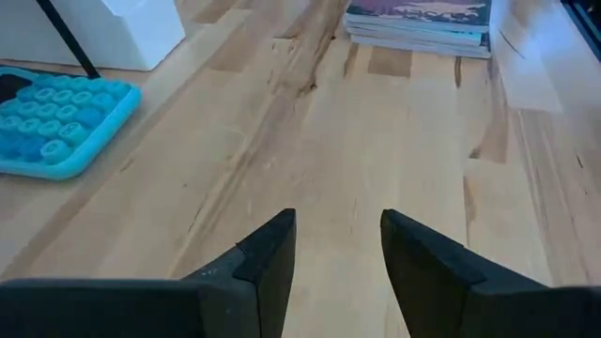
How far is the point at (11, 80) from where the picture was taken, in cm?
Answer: 28.6 cm
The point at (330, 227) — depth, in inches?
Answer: 7.8 in
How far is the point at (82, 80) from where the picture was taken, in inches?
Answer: 10.8 in
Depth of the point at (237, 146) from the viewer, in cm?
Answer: 25.3 cm
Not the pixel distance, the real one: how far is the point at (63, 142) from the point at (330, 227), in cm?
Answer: 20.9 cm
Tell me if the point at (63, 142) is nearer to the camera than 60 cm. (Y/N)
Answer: Y
